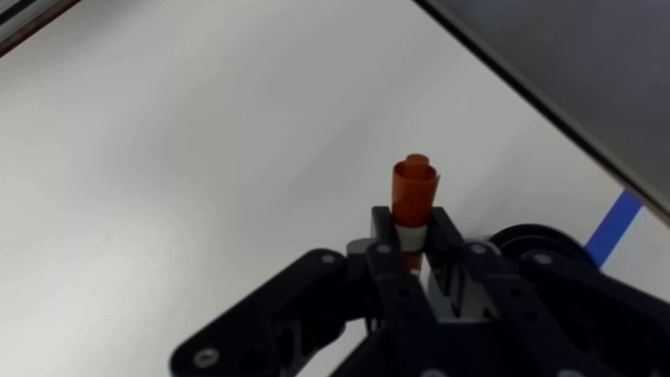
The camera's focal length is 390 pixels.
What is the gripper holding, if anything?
An orange and white marker-like object
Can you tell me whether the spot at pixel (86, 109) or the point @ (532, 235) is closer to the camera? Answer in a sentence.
Looking at the spot at pixel (86, 109) and the point @ (532, 235), what sits nearer the lens is the point @ (532, 235).
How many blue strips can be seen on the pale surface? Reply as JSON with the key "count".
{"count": 1}
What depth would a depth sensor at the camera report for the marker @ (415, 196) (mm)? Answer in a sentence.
In this image, the depth of the marker @ (415, 196) is roughly 154 mm.
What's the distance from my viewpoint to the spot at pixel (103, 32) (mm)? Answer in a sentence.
Measured from the camera, the spot at pixel (103, 32) is 351 mm away.
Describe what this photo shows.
A black robotic gripper reaches over a smooth, pale surface with an orange and white marker-like object between its fingers. A grey panel with a dark edge crosses the top right corner, and a blue strip and a round black object are visible on the right.
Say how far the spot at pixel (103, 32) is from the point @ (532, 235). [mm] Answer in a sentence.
The estimated distance from the point @ (532, 235) to the spot at pixel (103, 32) is 395 mm.
